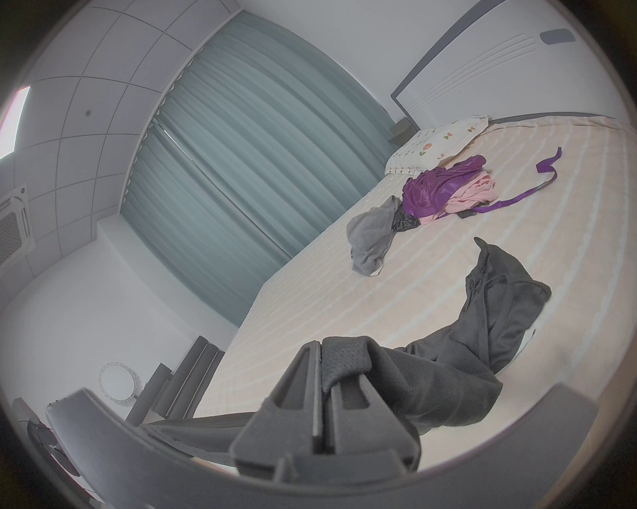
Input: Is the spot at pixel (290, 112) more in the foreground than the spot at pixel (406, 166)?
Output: No.
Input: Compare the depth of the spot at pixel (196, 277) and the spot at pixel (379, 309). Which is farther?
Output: The more distant is the spot at pixel (196, 277).
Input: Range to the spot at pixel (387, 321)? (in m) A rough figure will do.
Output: Approximately 0.3 m.
